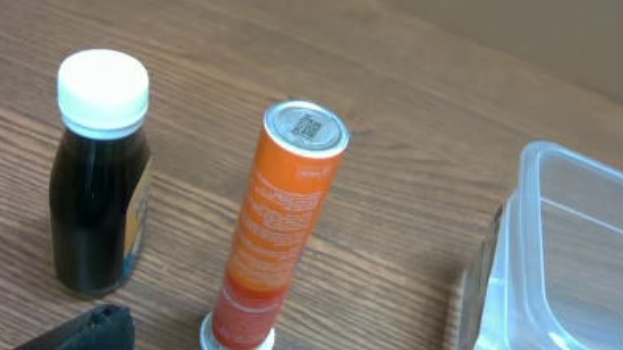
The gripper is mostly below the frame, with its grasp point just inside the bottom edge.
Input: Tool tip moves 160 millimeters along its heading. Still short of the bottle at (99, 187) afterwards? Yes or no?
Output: no
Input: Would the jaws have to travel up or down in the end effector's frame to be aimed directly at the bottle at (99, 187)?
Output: It's down.
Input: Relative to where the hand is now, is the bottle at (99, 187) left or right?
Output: For the bottle at (99, 187), it's left.
